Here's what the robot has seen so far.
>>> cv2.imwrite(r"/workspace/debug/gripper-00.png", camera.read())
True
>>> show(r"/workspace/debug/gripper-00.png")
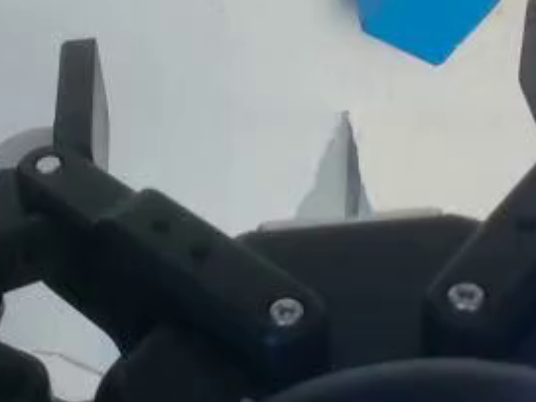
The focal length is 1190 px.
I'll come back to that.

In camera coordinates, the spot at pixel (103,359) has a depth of 856 mm.
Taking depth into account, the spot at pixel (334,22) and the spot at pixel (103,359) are 328 mm apart.
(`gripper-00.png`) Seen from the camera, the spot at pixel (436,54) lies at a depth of 614 mm.
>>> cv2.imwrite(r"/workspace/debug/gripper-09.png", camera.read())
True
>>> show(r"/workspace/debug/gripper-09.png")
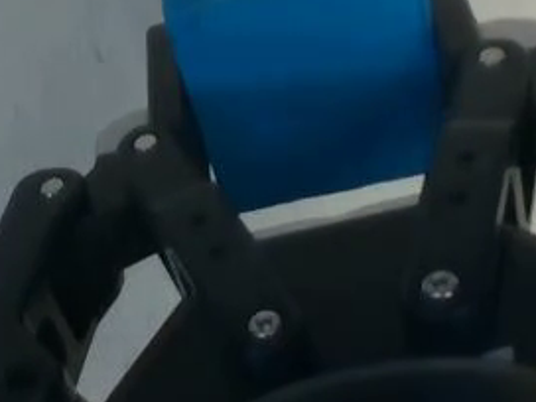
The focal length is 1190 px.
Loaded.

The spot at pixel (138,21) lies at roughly 397 mm from the camera.
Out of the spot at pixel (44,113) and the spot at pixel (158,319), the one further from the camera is the spot at pixel (158,319).
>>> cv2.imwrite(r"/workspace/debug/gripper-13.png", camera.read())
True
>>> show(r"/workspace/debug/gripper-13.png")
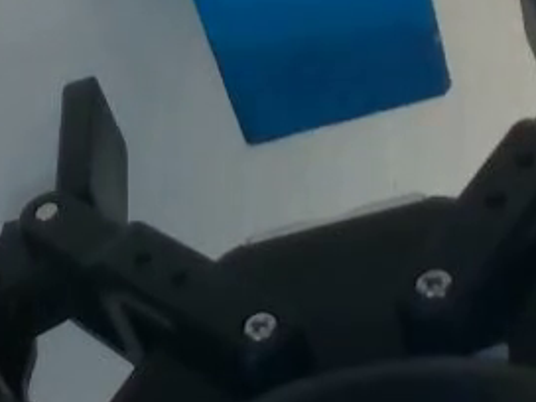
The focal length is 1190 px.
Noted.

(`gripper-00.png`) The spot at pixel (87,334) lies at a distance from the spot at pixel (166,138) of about 194 mm.
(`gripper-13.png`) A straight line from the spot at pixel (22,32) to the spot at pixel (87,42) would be 20 mm long.
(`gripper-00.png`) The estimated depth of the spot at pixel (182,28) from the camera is 656 mm.
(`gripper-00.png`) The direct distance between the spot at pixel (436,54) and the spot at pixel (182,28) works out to 139 mm.
